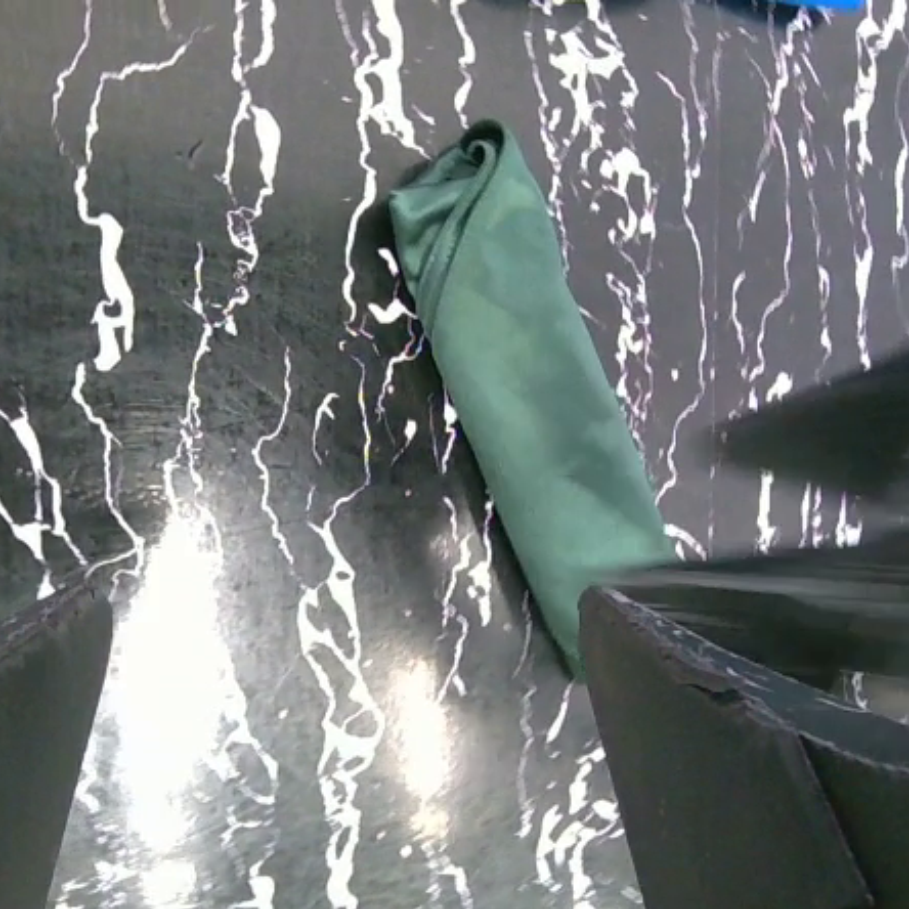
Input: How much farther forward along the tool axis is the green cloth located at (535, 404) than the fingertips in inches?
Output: 6.2
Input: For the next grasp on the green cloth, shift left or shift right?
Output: right
